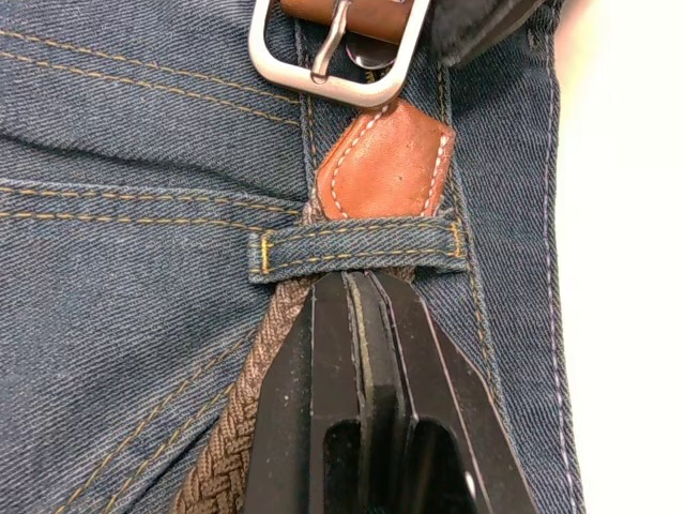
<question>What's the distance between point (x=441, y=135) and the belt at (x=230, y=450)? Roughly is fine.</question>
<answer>0.08 meters</answer>
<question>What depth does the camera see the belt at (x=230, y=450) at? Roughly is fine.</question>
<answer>0.07 meters</answer>
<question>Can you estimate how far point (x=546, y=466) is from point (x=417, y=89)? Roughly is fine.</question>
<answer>0.09 meters</answer>
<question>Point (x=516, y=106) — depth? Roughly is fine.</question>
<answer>0.11 meters</answer>
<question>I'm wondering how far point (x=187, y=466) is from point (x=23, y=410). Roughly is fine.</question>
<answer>0.03 meters</answer>
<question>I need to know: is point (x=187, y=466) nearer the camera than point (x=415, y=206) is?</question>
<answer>yes</answer>
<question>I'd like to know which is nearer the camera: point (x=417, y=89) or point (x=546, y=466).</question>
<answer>point (x=546, y=466)</answer>
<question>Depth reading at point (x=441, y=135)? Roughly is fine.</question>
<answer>0.10 meters</answer>
